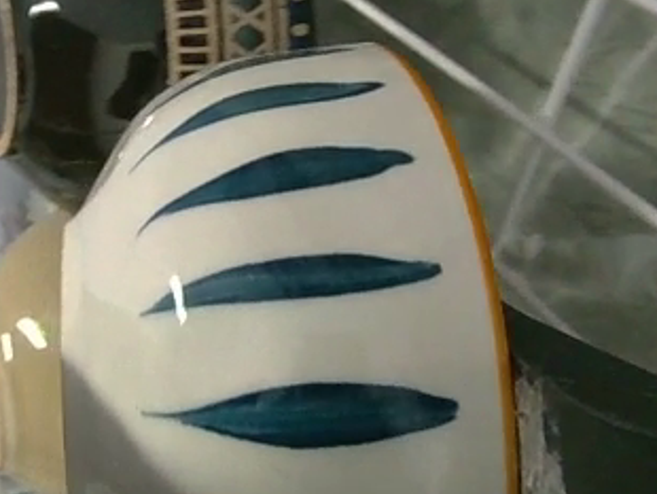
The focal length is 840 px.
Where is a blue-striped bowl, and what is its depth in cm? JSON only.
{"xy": [293, 439], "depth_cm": 9.0}
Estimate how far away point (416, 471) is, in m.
0.089
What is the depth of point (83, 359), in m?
0.110
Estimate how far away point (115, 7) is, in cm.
15.6
